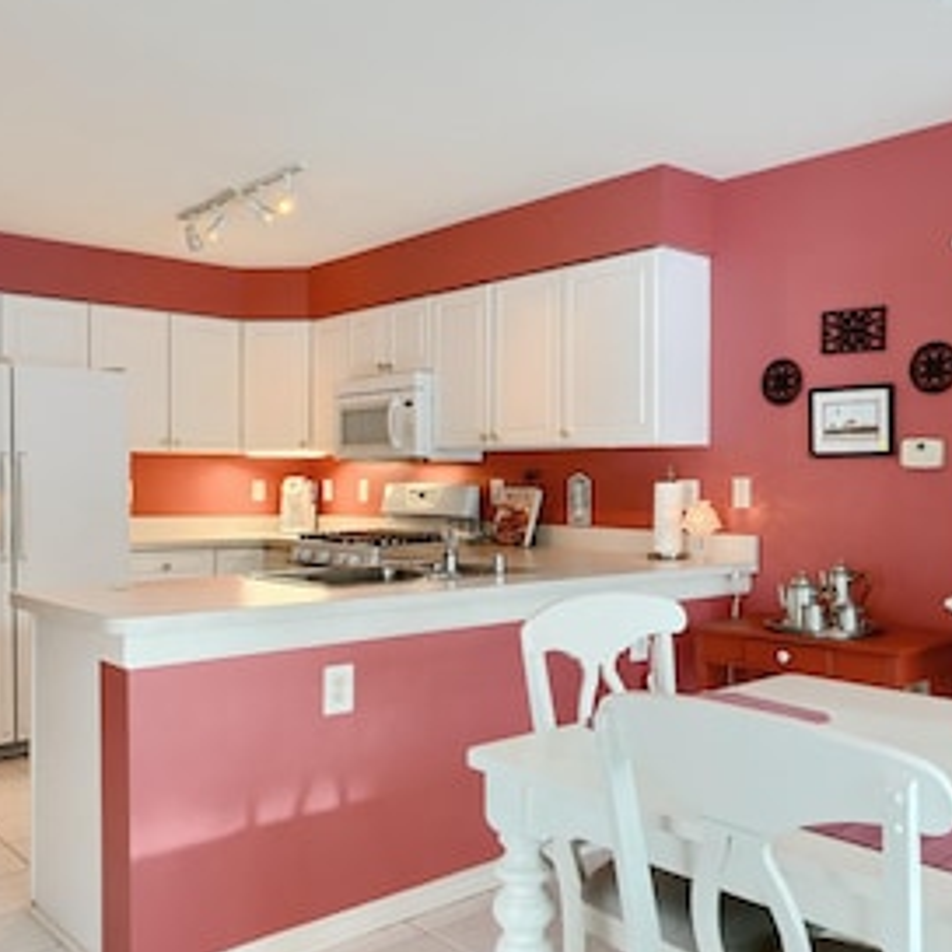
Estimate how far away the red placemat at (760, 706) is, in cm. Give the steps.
Opposite edges: (706, 693), (829, 721)
Physical size ≈ 24.6 cm
Size in the image = √((829 − 706)² + (721 − 693)²) = 126 px
Focal length ≈ 1050 px
Depth = focal length × physical size ÷ size in the image = 1050 × 24.6 ÷ 126 = 205.0 cm
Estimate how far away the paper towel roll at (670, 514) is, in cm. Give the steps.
Opposite edges: (673, 478), (671, 560)
Physical size ≈ 30.7 cm
Size in the image = √((673 − 671)² + (560 − 478)²) = 82 px
Depth = focal length × physical size ÷ size in the image = 1050 × 30.7 ÷ 82 = 393.1 cm
